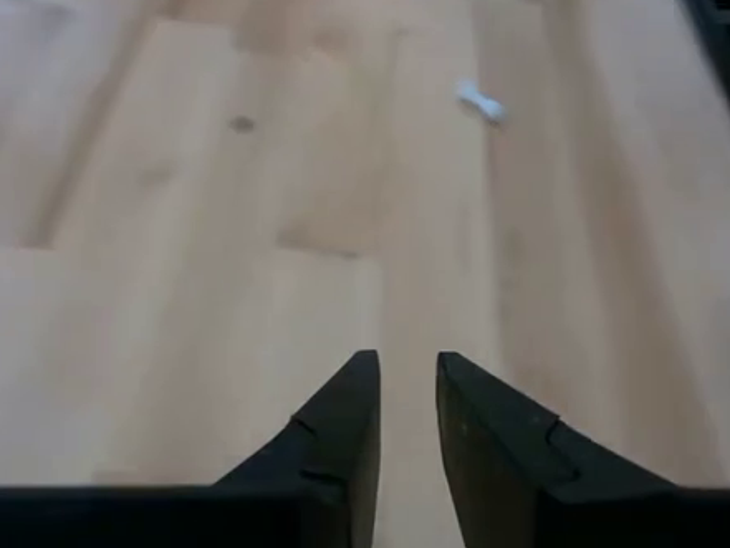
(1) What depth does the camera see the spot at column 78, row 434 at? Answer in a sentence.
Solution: The depth is 7 inches.
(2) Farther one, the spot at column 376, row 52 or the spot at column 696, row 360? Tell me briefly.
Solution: the spot at column 376, row 52
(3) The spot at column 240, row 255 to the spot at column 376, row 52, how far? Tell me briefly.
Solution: About 6 inches apart.
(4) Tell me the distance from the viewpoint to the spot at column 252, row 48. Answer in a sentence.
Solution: The depth is 11 inches.
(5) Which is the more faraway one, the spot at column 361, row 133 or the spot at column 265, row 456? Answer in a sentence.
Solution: I'd go with the spot at column 361, row 133.
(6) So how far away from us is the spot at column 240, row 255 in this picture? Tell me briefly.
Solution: Around 8 inches.
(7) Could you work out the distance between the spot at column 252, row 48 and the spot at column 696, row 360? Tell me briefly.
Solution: Estimated: 10 inches.
